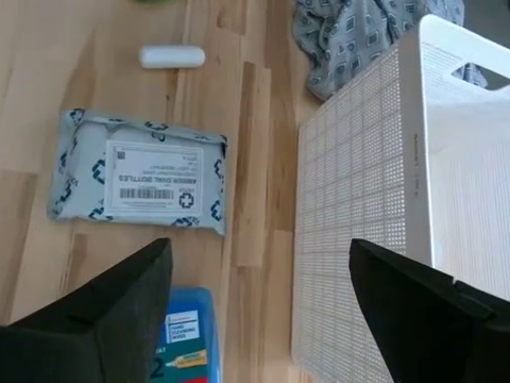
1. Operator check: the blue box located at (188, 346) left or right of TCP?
Left.
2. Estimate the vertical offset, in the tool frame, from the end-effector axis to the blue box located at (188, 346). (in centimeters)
20.7cm down.
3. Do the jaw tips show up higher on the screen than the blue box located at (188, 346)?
Yes.
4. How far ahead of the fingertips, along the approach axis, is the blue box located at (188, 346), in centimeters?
17.0cm.
